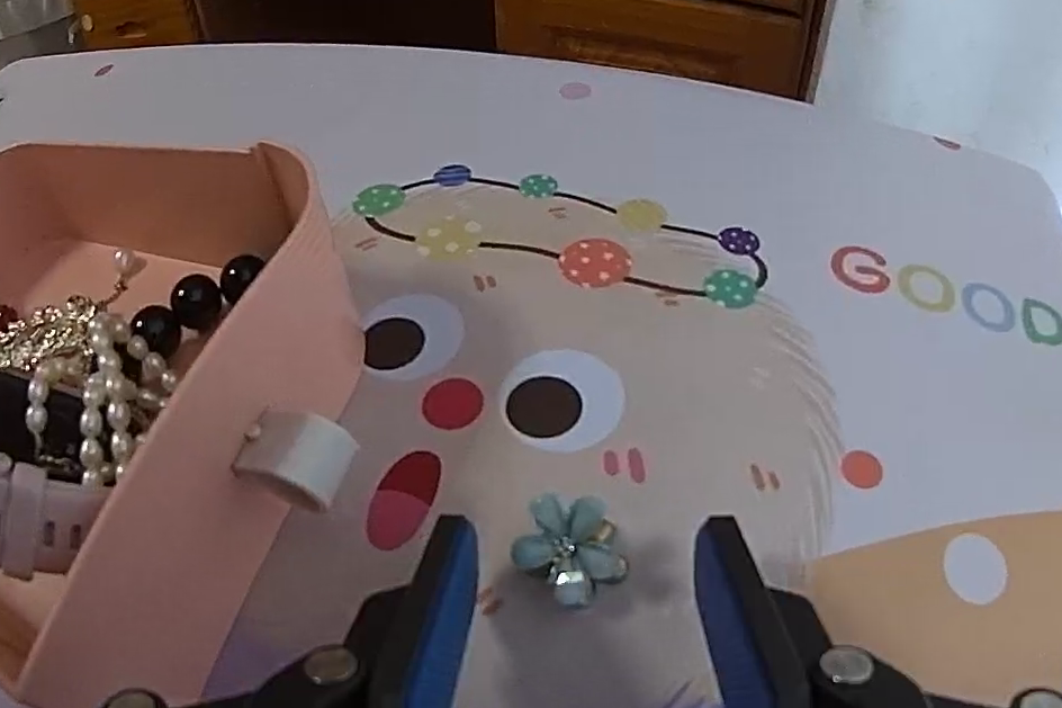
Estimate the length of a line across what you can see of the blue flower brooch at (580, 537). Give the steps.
Actual span ≈ 1.9 cm
Edge pixels: (545, 580), (604, 508)
Apparent span = √((604 - 545)² + (580 - 508)²) = 93 px
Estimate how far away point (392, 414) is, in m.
0.161
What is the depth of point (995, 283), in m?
0.194
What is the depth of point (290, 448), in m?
0.118
